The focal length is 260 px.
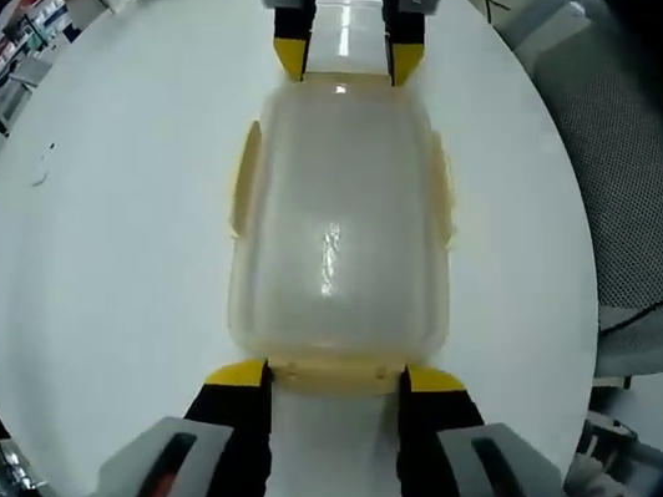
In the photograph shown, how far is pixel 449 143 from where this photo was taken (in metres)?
0.156

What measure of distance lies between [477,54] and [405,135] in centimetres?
17.8

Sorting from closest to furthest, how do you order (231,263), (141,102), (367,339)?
(367,339) < (231,263) < (141,102)

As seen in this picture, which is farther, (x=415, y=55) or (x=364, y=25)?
(x=364, y=25)

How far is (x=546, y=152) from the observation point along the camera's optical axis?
15.8cm

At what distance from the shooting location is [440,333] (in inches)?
4.90

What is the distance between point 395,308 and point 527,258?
0.100 m

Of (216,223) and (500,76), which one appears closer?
(216,223)

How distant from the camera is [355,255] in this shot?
0.416 ft

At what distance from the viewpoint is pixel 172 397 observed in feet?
0.393

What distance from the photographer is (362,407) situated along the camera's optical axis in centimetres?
11.9

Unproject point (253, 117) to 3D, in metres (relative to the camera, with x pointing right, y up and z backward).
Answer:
(-0.055, 0.091, -0.163)

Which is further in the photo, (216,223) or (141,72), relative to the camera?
(141,72)

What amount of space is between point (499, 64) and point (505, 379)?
0.294 m

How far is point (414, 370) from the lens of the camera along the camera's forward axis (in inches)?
3.80

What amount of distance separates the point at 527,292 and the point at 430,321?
0.076 meters

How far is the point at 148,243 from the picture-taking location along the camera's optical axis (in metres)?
0.143

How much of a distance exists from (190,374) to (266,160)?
13.2 centimetres

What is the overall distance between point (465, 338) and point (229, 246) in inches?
5.56

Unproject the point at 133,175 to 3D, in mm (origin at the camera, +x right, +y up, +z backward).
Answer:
(-153, 56, -157)

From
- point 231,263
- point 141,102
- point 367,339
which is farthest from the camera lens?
point 141,102

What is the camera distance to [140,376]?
122mm

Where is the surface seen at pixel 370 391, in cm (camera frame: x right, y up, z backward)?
(1.8, -6.7, -10.9)
